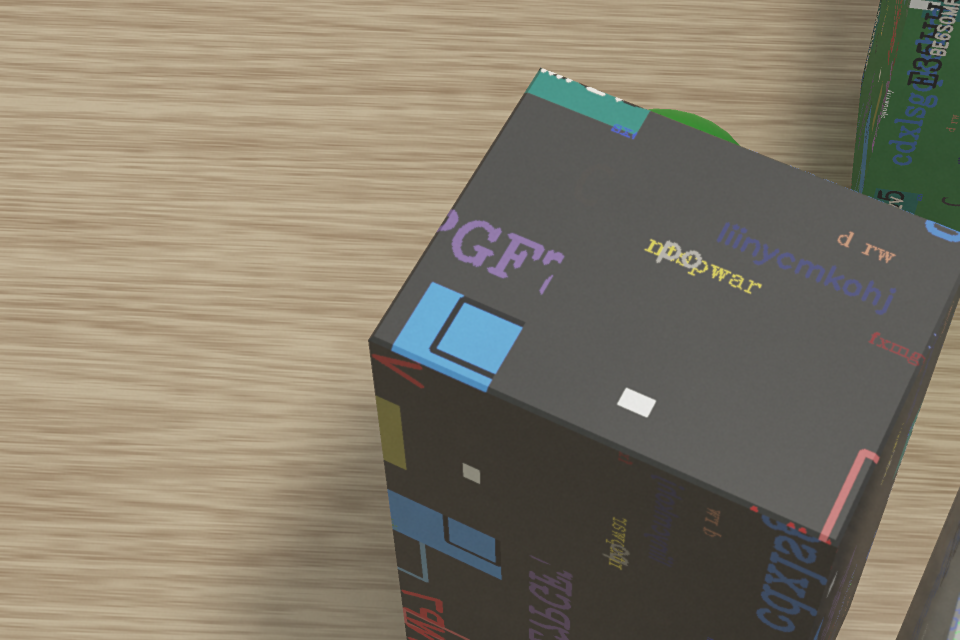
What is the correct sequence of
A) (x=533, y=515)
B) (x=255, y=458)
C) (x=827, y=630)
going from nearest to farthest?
(x=533, y=515), (x=827, y=630), (x=255, y=458)

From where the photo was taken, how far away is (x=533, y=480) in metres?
0.364

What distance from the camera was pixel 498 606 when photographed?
42.3cm

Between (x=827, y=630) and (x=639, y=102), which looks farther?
(x=639, y=102)

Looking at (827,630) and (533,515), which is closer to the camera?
(533,515)

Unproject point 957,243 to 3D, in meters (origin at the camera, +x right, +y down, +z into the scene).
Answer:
(0.086, -0.014, 0.358)

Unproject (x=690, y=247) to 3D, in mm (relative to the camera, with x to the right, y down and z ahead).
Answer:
(38, -13, 359)

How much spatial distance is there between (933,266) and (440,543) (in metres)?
0.119

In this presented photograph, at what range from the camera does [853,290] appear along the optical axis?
353 mm

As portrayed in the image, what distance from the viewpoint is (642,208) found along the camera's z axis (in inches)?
14.31

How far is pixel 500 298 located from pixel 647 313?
0.026 m

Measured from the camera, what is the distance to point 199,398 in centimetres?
53.9

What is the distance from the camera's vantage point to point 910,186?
518mm

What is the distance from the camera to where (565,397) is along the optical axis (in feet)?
1.126

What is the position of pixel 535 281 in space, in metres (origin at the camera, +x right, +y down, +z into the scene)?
(0.010, -0.007, 0.356)

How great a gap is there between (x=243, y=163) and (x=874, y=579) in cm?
21.6

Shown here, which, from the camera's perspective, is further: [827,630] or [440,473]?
[827,630]

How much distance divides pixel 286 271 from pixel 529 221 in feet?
0.681

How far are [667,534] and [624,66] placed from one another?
26.6 cm

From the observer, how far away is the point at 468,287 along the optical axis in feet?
1.165

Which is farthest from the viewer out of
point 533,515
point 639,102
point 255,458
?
point 639,102

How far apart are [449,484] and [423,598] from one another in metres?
0.065

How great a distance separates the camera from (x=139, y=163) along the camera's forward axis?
0.580 meters
